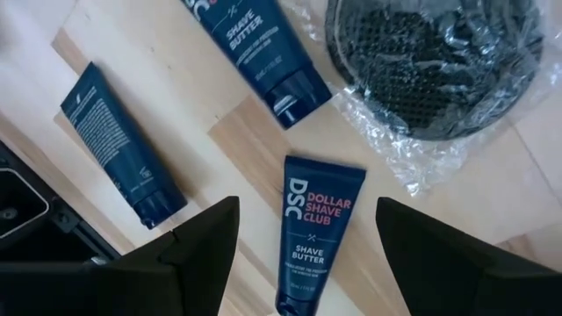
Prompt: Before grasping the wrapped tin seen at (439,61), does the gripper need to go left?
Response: Nope.

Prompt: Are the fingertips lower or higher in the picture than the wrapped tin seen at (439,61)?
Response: Lower.

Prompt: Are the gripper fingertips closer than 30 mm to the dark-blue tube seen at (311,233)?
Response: Nope.

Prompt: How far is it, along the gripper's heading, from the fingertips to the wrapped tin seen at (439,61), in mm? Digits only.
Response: 25

